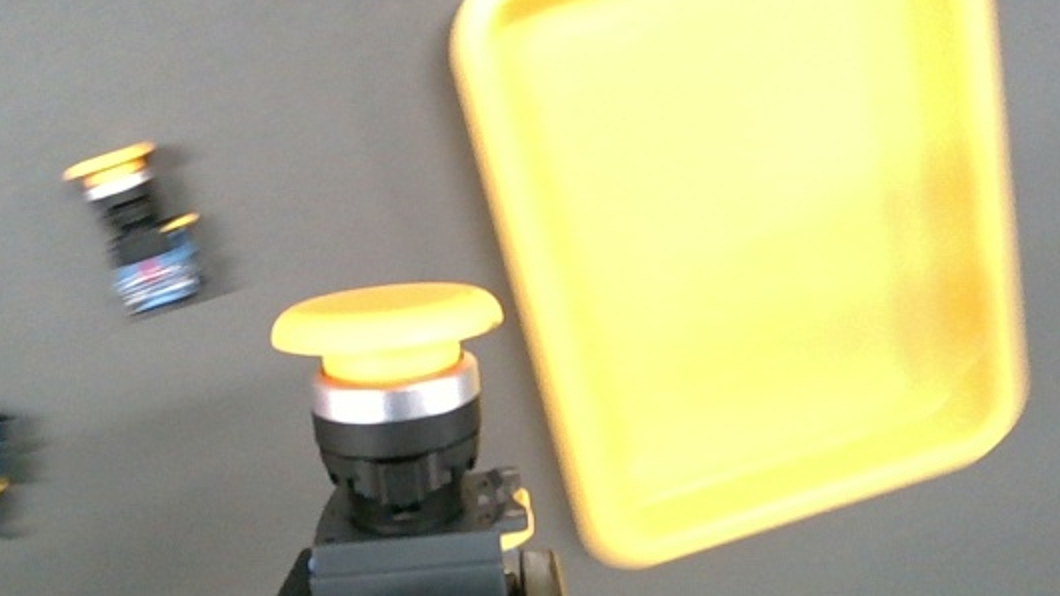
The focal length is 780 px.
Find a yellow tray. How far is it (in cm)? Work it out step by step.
Position in the image: (733, 99)
Endpoints: (511, 277), (1003, 142)
Apparent span = √((1003 - 511)² + (277 - 142)²) = 510 px
Actual span ≈ 27.1 cm
Depth = focal length × actual span / apparent span = 780 × 27.1 / 510 = 41.4 cm
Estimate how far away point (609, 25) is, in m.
0.396
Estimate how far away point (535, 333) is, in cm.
41.1
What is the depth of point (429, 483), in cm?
12.9
